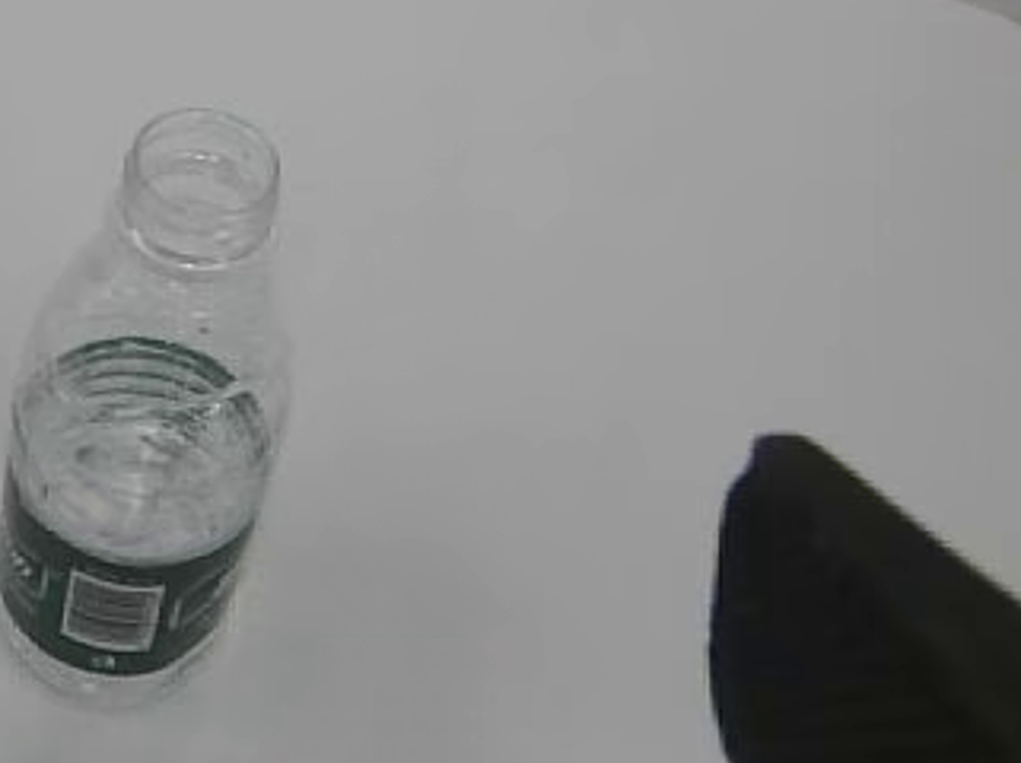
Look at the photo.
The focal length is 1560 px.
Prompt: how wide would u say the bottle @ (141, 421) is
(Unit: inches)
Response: roughly 2.2 in

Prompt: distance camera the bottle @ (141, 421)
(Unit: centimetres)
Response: It's about 31.6 cm away.

